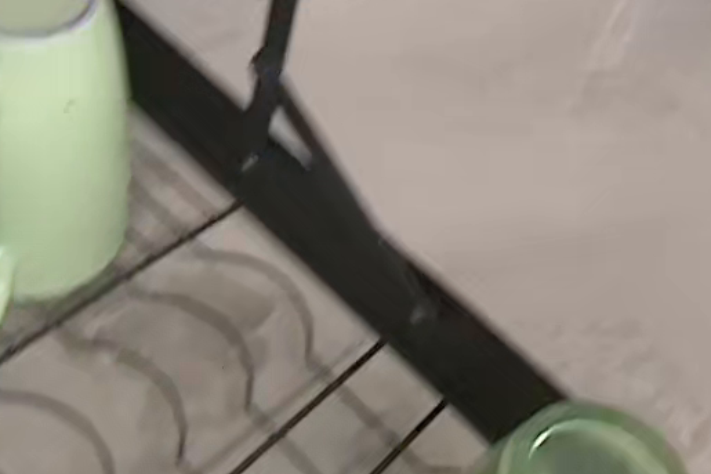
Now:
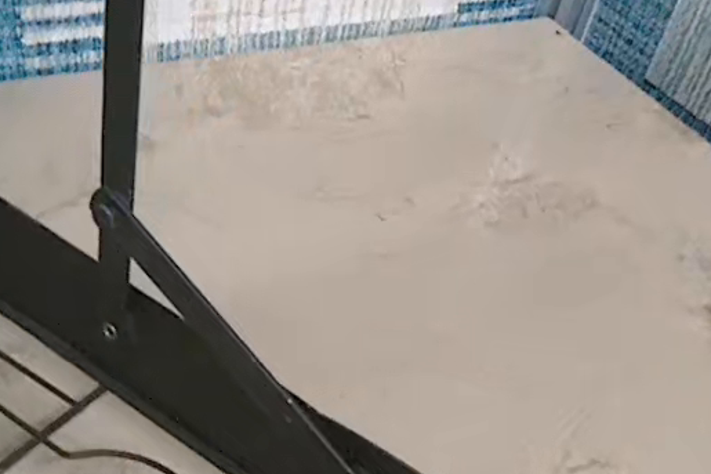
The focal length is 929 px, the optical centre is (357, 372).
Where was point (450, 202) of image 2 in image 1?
[541, 84]
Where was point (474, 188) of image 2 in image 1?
[565, 74]
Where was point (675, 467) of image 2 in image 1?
[690, 344]
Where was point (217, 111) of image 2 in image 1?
out of view
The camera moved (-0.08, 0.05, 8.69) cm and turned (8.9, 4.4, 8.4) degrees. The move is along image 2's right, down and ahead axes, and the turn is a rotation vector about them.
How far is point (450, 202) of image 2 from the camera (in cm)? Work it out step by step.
Match in image 1: (541, 84)
Lens distortion: small, but non-square pixels can throw off triangulation
Depth by eye ~ 50.2 cm
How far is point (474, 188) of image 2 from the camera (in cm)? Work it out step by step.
Match in image 1: (565, 74)
Lens distortion: small, but non-square pixels can throw off triangulation
Depth by eye ~ 51.6 cm
